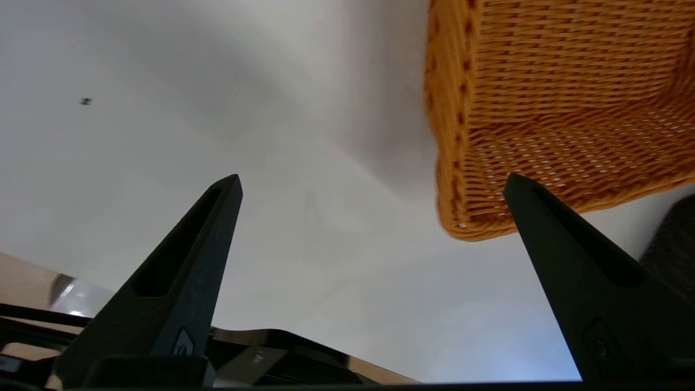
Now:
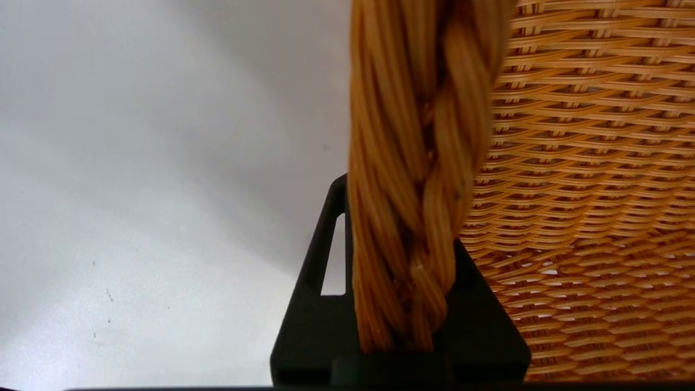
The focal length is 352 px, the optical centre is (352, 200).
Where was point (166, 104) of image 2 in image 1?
[278, 35]
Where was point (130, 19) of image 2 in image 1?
out of view
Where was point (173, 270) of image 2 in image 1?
[265, 169]
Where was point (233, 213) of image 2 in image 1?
[309, 116]
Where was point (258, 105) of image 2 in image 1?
[330, 34]
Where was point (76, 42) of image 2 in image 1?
out of view
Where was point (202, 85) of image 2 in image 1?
[300, 22]
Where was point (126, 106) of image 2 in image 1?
[255, 38]
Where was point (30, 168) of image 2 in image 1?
[190, 85]
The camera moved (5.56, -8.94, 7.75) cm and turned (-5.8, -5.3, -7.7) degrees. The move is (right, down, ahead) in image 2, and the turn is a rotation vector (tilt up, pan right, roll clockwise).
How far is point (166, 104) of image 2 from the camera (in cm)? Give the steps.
In image 1: (278, 35)
Lens distortion: small
Without the rotation = (278, 35) rotated by (5.8, 5.3, 7.7) degrees = (334, -15)
Disparity in x = 334 - 166 = 168 px
Pixels from centre = 334 - 352 = -18 px
Depth = (focal length * move right - pixels from centre * move ahead) / disparity = (352 * 5.56 - (-18) * 7.75) / 168 = (1957.12 - (-139.5)) / 168 = 2096.62 / 168 = 12.5 cm
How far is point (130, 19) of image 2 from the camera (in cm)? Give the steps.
In image 1: out of view, so can't triangulate
Depth by eye ~ 10.6 cm
